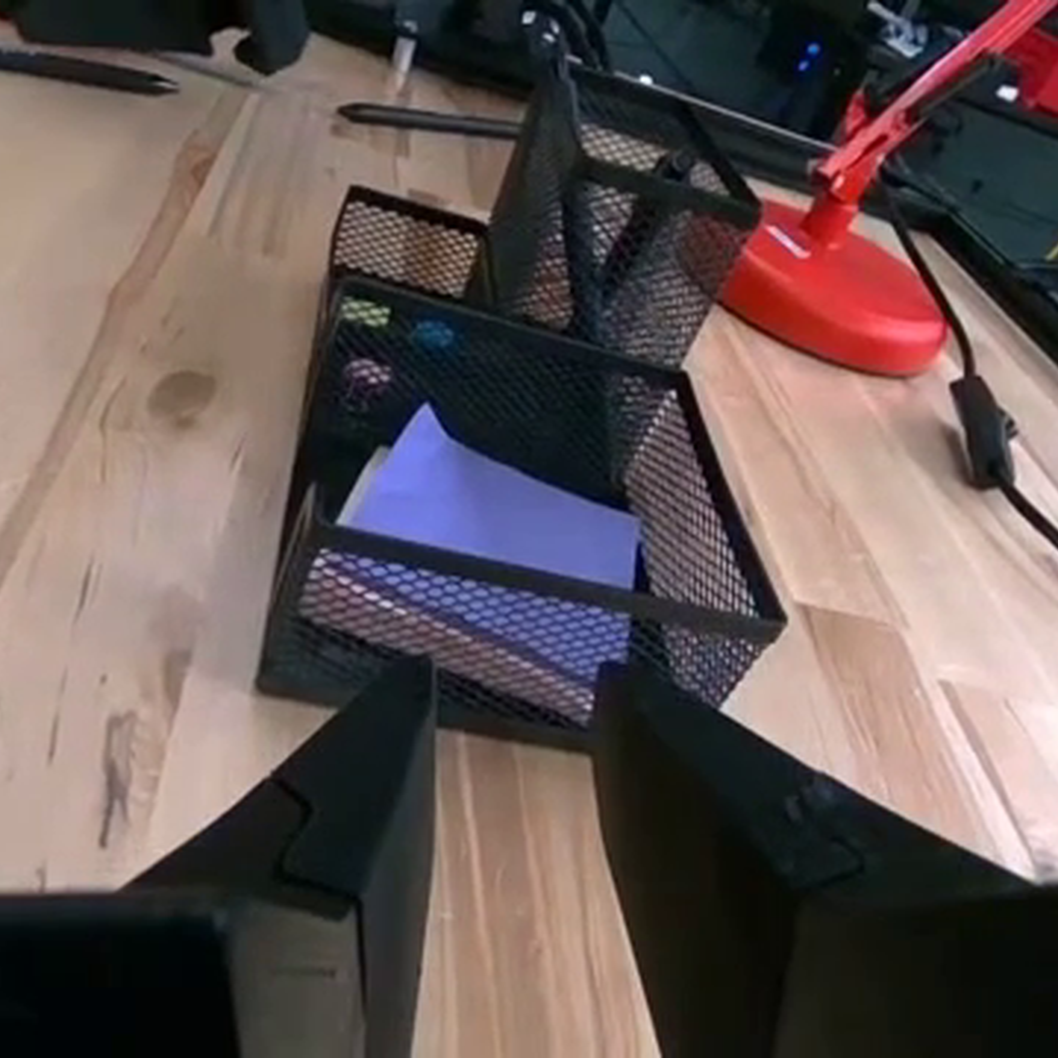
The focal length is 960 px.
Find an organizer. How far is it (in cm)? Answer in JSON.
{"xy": [577, 412], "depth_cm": 28.5}
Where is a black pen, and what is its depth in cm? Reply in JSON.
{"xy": [95, 74], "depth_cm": 44.0}
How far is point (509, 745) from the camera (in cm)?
22.3
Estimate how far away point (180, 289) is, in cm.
33.1
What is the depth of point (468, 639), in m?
0.21
